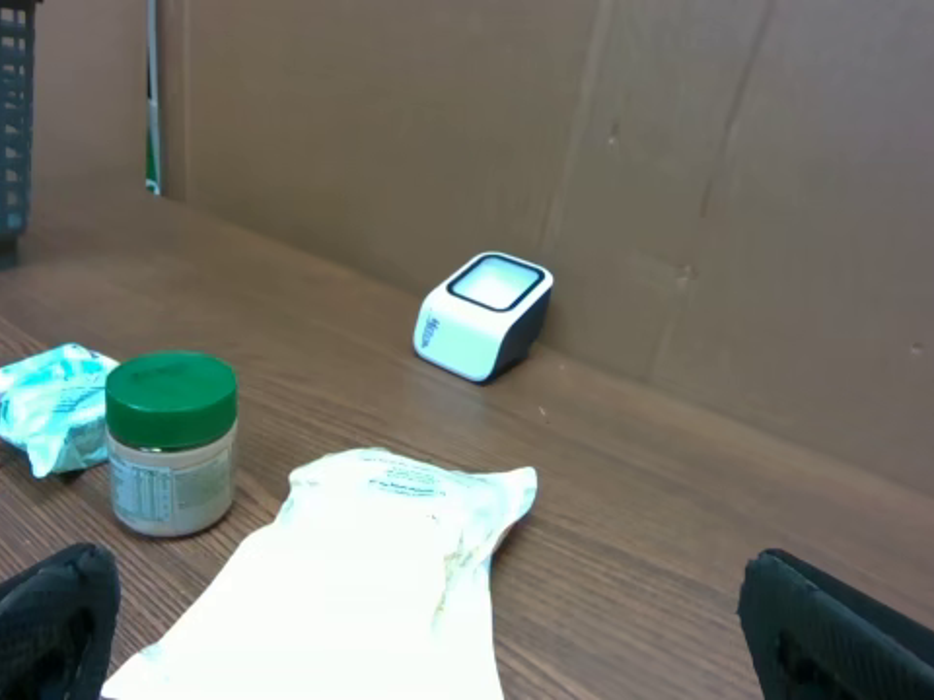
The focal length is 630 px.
- Would rotating the camera to the right push the green lid further from the centre of view?
[A] no
[B] yes
- B
- Suppose the picture is rotated 360 degrees. Which side of the gripper would the green lid then be on, left or right?
[A] right
[B] left
- B
- In OpenGL-style texture coordinates with v = 0 at the bottom of the image, which has the greater v, the white pouch or the green lid?
[A] the green lid
[B] the white pouch
- A
